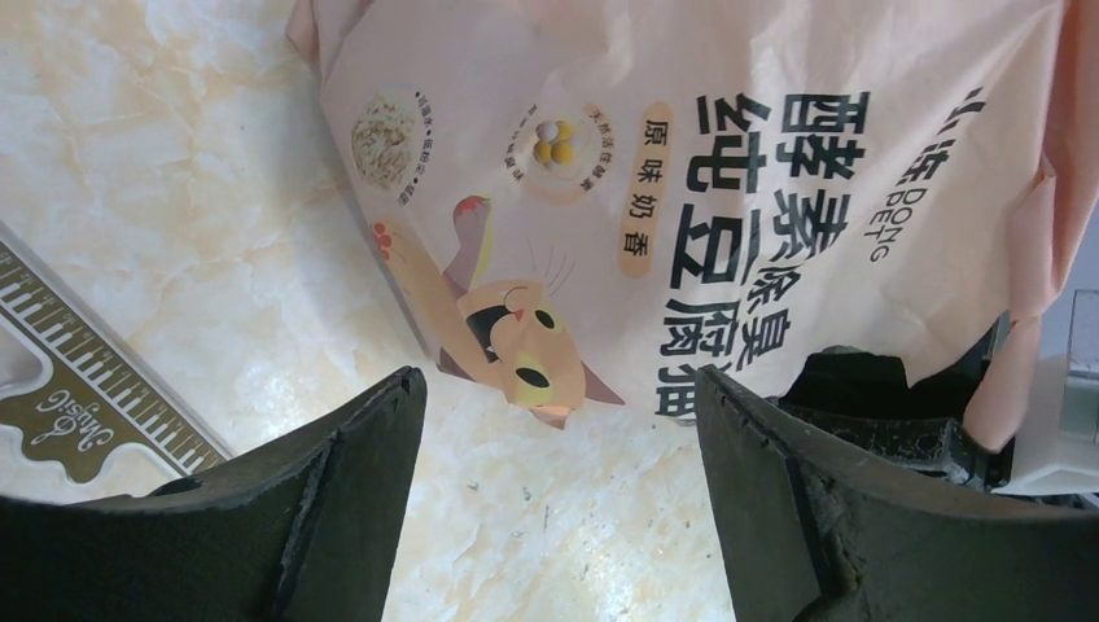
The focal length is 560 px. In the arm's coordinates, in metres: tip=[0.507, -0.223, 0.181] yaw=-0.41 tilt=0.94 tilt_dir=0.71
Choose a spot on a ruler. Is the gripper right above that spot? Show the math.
Ruler: pixel (78, 390)
Where the gripper would land: (396, 333)
Gap right in the image ≈ -0.125 m
Gap up in the image ≈ -0.015 m
Image right, in the arm's axes = (cos(yaw), sin(yaw)) = (cos(-0.41), sin(-0.41)) = (0.917, -0.399)
Image up, in the arm's axes = (-sin(yaw), cos(yaw)) = (0.399, 0.917)
Move = gap right * image right + gap up * image up = -0.125 * (0.917, -0.399) + (-0.015) * (0.399, 0.917) = (-0.121, 0.036) m
New position = tip + move = (0.507, -0.223) + (-0.121, 0.036) = (0.386, -0.187) m
Length of the move = sqrt((-0.121)^2 + 0.036^2) = 0.126 m
Lined up (within 0.02 m)? 0.126 >= 0.02, so no
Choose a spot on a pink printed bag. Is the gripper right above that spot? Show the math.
Pink printed bag: pixel (647, 169)
Where the gripper would land: (396, 333)
Gap right in the image ≈ 0.032 m
Gap up in the image ≈ 0.060 m
Image right, in the arm's axes = (cos(yaw), sin(yaw)) = (cos(-0.41), sin(-0.41)) = (0.917, -0.399)
Image up, in the arm's axes = (-sin(yaw), cos(yaw)) = (0.399, 0.917)
Move = gap right * image right + gap up * image up = 0.032 * (0.917, -0.399) + 0.060 * (0.399, 0.917) = (0.053, 0.042) m
New position = tip + move = (0.507, -0.223) + (0.053, 0.042) = (0.560, -0.181) m
Length of the move = sqrt(0.053^2 + 0.042^2) = 0.068 m
Lined up (within 0.02 m)? 0.068 >= 0.02, so no
